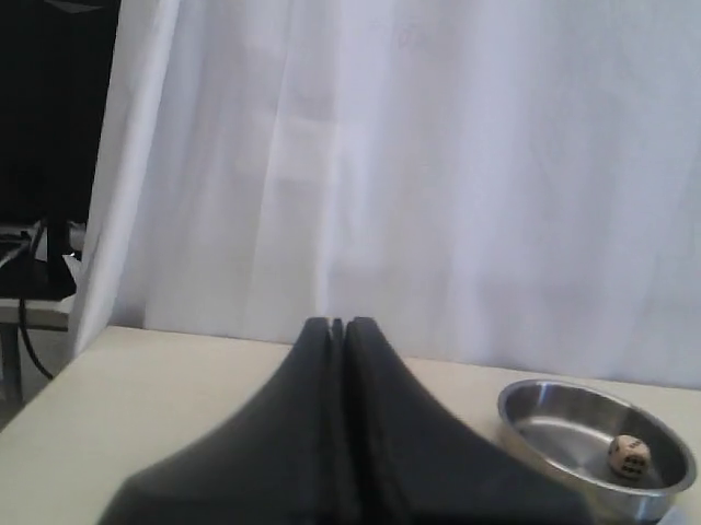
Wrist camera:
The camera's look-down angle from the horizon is 17 deg.
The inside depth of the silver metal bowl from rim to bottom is 4.2 cm.
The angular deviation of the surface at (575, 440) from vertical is 89 deg.
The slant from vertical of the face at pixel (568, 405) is 22 deg.
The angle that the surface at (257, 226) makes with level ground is 87 deg.
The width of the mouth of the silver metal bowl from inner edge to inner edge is 16.9 cm.
